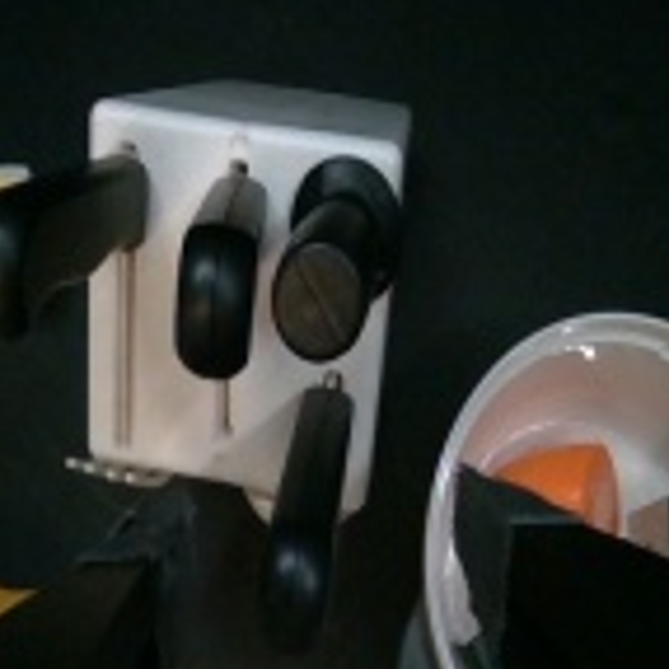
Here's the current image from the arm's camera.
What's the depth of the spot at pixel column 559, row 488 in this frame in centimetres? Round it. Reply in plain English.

Depth: 26 centimeters.

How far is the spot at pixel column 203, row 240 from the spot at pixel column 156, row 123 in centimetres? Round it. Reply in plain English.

roughly 6 centimeters

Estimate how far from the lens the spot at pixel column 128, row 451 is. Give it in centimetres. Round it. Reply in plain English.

Estimated at 18 centimeters.

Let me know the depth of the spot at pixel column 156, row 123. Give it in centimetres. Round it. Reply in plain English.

Around 17 centimeters.

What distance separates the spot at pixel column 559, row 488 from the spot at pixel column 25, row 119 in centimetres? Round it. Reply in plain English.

The distance is about 26 centimeters.

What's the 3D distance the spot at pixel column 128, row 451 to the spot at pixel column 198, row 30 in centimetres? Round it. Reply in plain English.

The distance is about 20 centimeters.

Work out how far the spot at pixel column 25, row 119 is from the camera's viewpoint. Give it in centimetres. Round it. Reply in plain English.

Roughly 33 centimeters from the viewpoint.

